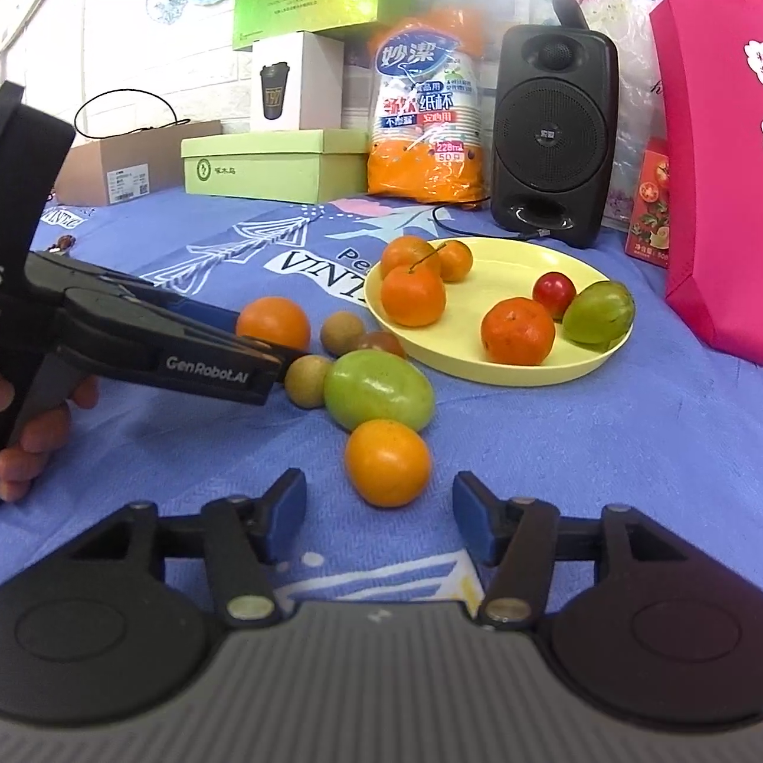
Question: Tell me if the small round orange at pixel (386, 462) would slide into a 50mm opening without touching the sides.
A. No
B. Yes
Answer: B.

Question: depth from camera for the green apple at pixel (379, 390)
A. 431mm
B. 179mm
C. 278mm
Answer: B.

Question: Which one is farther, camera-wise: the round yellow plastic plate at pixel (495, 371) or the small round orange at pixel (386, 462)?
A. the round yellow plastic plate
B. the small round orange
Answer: A.

